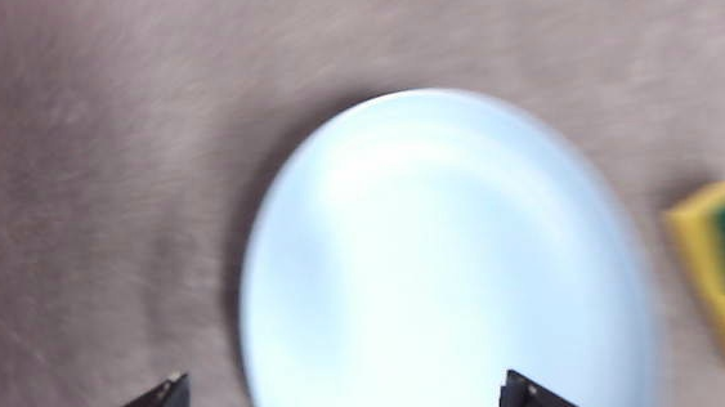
Query: Drag the sponge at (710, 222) horizontally toward the nearest side edge of the frame. Which of its sides is at the back, right or left?
A) right
B) left
Result: B) left
Query: If this photo were printed on thin paper and viewed from the front, which side would the sponge be on, left or right?
A) right
B) left
Result: A) right
